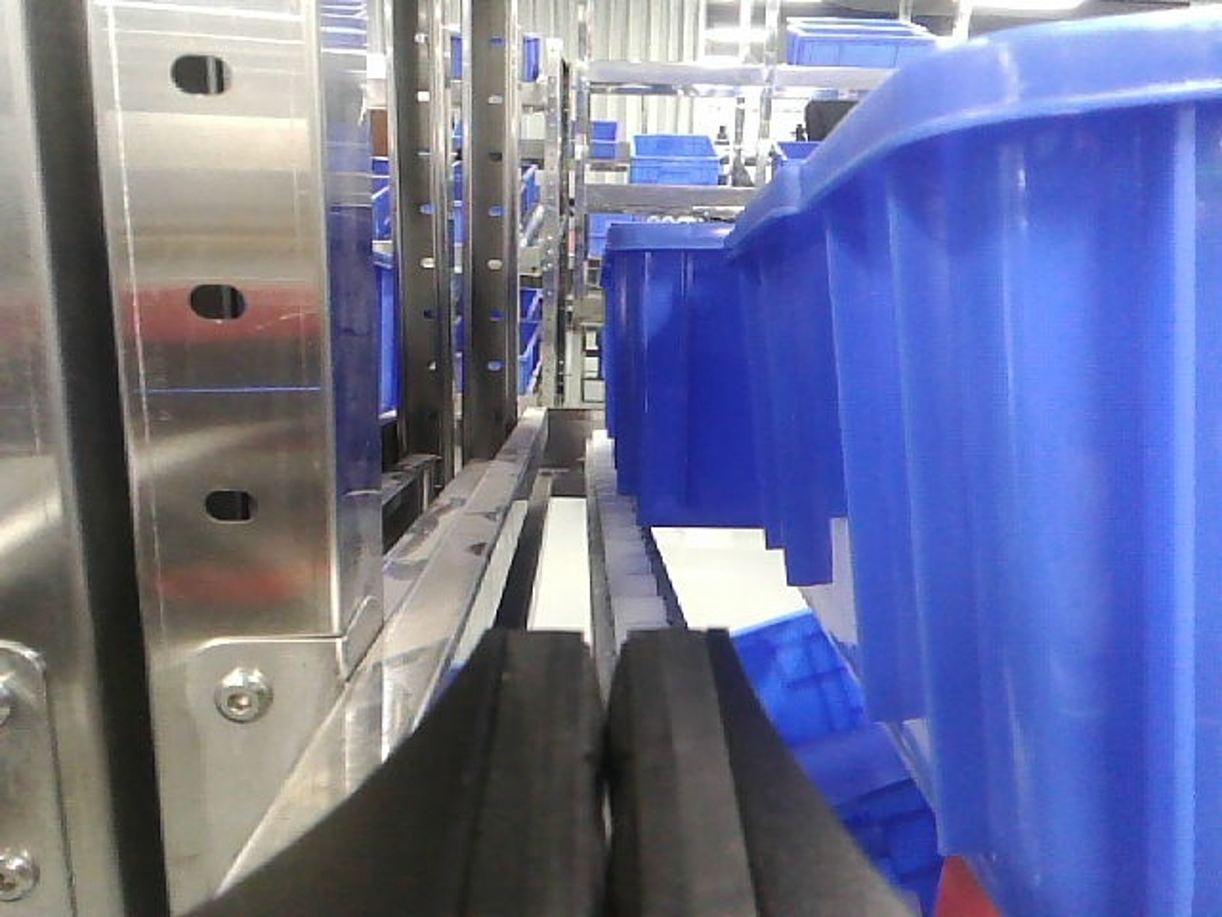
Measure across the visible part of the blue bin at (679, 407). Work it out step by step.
Real size ~ 17.0 cm
Endpoints: (664, 224), (689, 525)
Size in the image = sqrt((689 - 664)**2 + (525 - 224)**2) = 302 px
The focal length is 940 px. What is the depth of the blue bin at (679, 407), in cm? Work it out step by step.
Depth = focal length * real size / size in the image = 940 * 17.0 / 302 = 52.9 cm
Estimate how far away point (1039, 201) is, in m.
0.161
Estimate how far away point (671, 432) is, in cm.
53.4
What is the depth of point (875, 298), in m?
0.224
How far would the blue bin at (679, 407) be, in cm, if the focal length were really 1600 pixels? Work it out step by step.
Depth = focal length * real size / size in the image = 1600 * 17.0 / 302 = 90.1 cm
